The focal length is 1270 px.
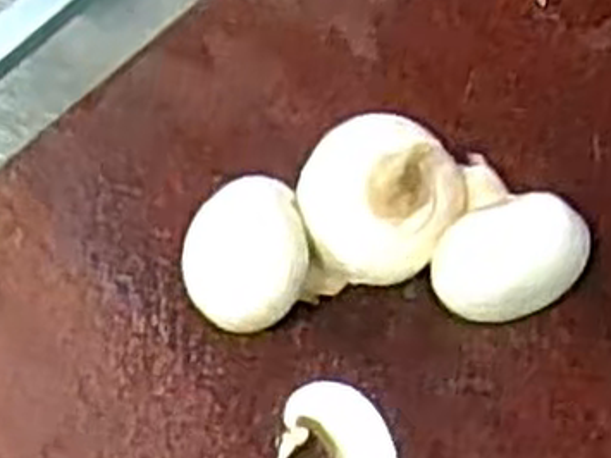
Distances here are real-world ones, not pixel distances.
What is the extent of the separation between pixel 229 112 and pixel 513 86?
7.2cm

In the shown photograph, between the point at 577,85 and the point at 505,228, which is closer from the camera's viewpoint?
the point at 505,228

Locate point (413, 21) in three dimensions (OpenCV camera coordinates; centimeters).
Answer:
(2.7, -5.2, 33.0)

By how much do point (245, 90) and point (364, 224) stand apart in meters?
0.050

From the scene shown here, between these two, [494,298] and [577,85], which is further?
[577,85]

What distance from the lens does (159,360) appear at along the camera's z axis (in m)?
0.314

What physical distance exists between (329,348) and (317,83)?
0.219ft

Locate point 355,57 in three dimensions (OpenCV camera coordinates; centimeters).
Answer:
(1.2, -4.3, 32.8)

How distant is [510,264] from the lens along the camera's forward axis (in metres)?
0.298

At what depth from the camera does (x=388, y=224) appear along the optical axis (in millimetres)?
300

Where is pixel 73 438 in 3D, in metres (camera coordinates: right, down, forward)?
(-0.058, 0.052, 0.309)

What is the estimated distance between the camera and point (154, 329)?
1.033 feet

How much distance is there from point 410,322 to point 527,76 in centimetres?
6.9

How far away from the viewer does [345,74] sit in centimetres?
32.7

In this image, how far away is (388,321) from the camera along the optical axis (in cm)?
32.1

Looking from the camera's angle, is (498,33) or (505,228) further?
(498,33)

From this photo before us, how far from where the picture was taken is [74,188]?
31.6 centimetres

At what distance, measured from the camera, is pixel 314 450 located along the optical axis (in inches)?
12.39

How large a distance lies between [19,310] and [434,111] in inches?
4.54

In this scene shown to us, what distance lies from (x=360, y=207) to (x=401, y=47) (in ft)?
0.165

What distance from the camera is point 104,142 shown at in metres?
0.318
